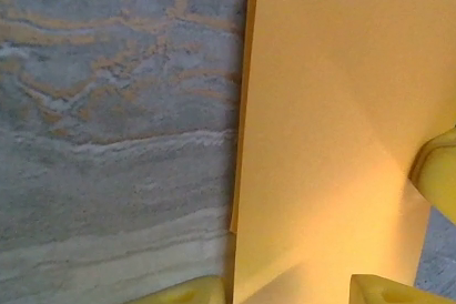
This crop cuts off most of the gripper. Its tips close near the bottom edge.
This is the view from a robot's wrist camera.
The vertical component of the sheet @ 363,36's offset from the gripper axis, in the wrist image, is 0.050m up.
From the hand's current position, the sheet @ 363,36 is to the right.
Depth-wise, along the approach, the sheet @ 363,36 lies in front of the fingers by 0.026m.
